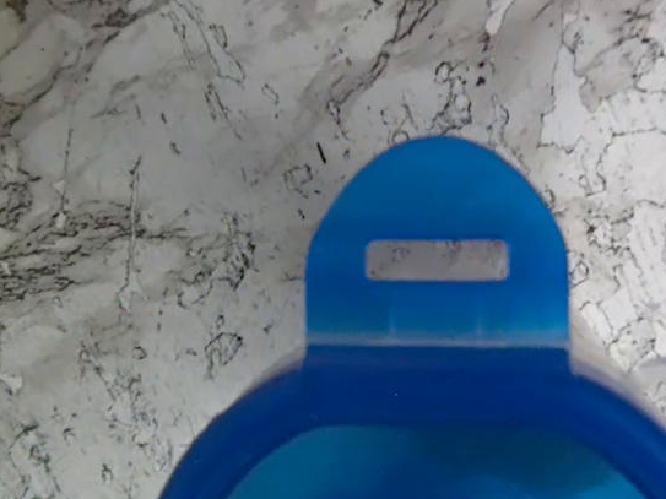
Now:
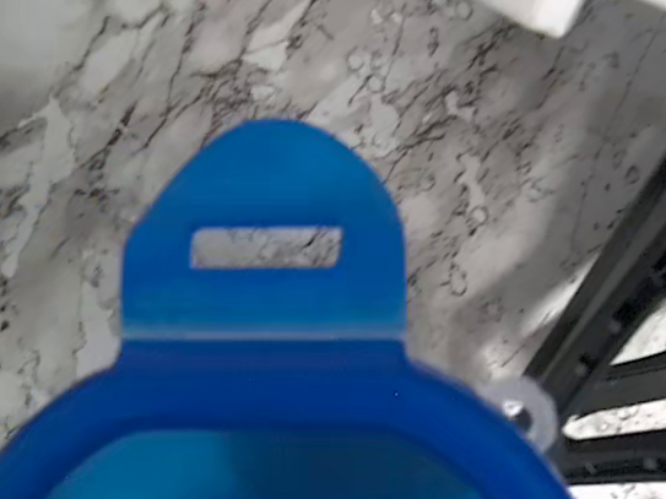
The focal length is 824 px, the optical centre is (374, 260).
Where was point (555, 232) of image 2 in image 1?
out of view
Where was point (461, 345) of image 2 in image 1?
out of view
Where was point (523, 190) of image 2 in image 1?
out of view
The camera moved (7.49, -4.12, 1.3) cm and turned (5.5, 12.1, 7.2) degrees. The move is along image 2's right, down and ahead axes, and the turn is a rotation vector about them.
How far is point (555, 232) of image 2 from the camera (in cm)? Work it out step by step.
Same point in image 1: out of view, so can't triangulate
Depth ≈ 23.5 cm
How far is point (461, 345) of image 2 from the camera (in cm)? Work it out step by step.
Same point in image 1: out of view, so can't triangulate
Depth ≈ 23.5 cm
